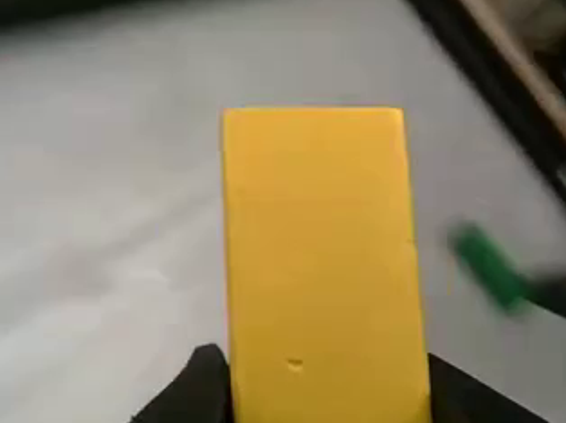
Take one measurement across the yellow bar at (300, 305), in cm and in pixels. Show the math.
Real span ~ 3.0 cm
Endpoints: (228, 310), (421, 298)
Span in pixels = sqrt((421 - 228)**2 + (310 - 298)**2) = 193 px
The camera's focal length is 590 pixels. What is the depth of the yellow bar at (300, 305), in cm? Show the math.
Depth = focal length * real span / span in pixels = 590 * 3.0 / 193 = 9.2 cm
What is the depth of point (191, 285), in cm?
30.2
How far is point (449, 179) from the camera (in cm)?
48.1
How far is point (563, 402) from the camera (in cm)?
43.6
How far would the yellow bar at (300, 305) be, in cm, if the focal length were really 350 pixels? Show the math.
Depth = focal length * real span / span in pixels = 350 * 3.0 / 193 = 5.4 cm
